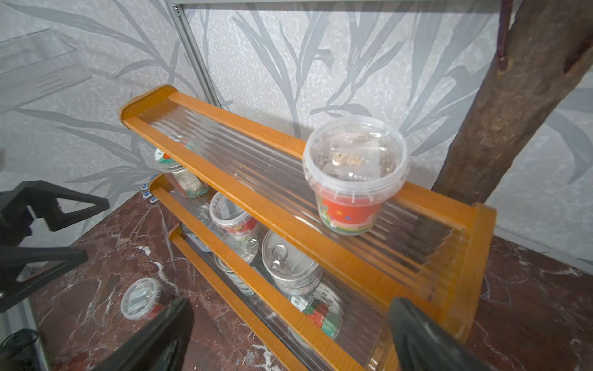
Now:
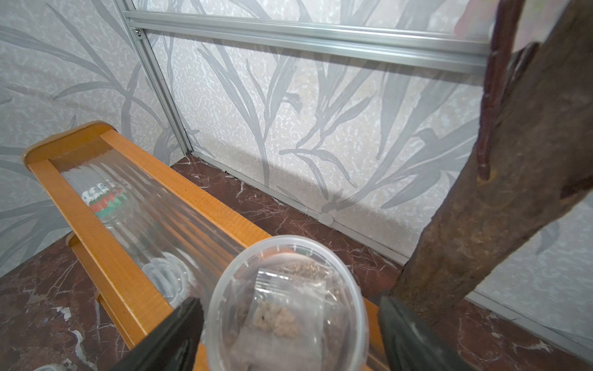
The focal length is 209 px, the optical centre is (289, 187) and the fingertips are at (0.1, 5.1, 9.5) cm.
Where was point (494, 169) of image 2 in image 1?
[510, 59]
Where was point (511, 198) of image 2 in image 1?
[524, 79]
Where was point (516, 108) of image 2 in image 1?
out of view
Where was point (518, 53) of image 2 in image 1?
out of view
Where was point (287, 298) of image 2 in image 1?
[353, 150]
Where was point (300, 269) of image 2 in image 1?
[358, 138]
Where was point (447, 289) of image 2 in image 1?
[472, 186]
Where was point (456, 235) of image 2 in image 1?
[479, 128]
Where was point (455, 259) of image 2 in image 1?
[478, 152]
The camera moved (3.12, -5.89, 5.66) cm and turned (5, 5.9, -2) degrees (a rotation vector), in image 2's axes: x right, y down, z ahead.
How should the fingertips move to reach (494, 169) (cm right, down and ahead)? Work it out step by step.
Same point in image 1: (510, 59)
Lens distortion: small, but non-square pixels can throw off triangulation
Depth by eye ≈ 12.1 cm
Right of the camera = (x - centre x) · depth / focal length = (494 - 289) · 12.1 / 209 = 11.9 cm
Down from the camera = (y - centre y) · depth / focal length = (169 - 187) · 12.1 / 209 = -1.0 cm
Offset = (right, down, depth) - fingertips = (11.9, -1.0, 12.1) - (0.1, 5.1, 9.5) = (11.8, -6.1, 2.6) cm
Is that point where the fingertips would close? no
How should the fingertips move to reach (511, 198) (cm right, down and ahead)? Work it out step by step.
Same point in image 1: (524, 79)
Lens distortion: small, but non-square pixels can throw off triangulation
Depth by eye ≈ 11.9 cm
Right of the camera = (x - centre x) · depth / focal length = (511 - 289) · 11.9 / 209 = 12.6 cm
Down from the camera = (y - centre y) · depth / focal length = (198 - 187) · 11.9 / 209 = 0.6 cm
Offset = (right, down, depth) - fingertips = (12.6, 0.6, 11.9) - (0.1, 5.1, 9.5) = (12.5, -4.5, 2.4) cm
Is that point where the fingertips would close? no
